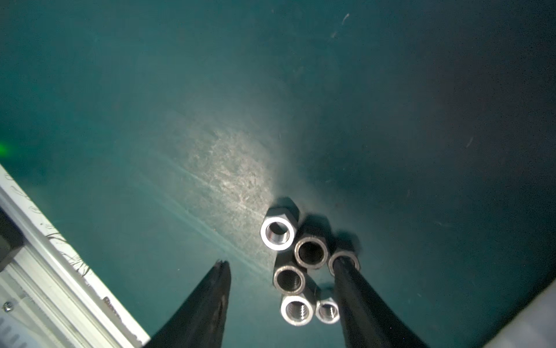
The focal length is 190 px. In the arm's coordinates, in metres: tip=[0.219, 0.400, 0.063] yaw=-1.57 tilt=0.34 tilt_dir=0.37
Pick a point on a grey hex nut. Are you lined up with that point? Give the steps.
Grey hex nut: at (290, 274)
Going straight down, the gripper lands at: (284, 240)
Gap right in the image ≈ 0.004 m
Gap up in the image ≈ -0.027 m
Image right, in the arm's axes = (cos(yaw), sin(yaw)) = (cos(-1.57), sin(-1.57)) = (0.001, -1.000)
Image up, in the arm's axes = (-sin(yaw), cos(yaw)) = (1.000, 0.001)
Move = gap right × image right + gap up × image up = 0.004 × (0.001, -1.000) + (-0.027) × (1.000, 0.001) = (-0.027, -0.004) m
New position = tip + move = (0.219, 0.400) + (-0.027, -0.004) = (0.192, 0.396) m
Length of the move = √((-0.027)² + (-0.004)²) = 0.027 m
Lined up (within 0.02 m)? 0.027 ≥ 0.02, so no
